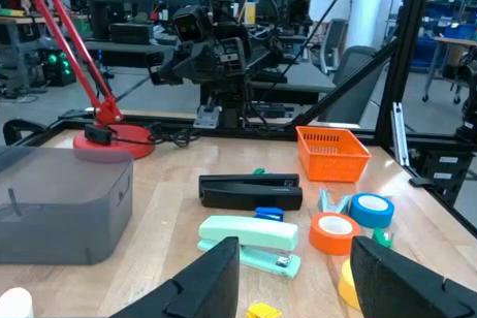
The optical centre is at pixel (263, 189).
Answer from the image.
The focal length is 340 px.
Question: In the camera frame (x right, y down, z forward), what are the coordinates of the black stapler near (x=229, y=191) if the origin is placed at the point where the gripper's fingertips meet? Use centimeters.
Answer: (-5.7, -1.6, 36.8)

